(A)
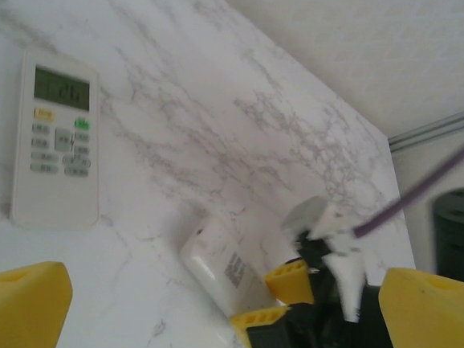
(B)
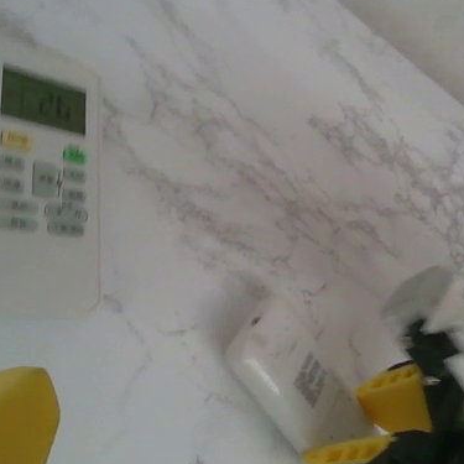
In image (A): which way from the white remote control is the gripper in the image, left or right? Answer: right
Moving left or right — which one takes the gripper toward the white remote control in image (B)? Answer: left
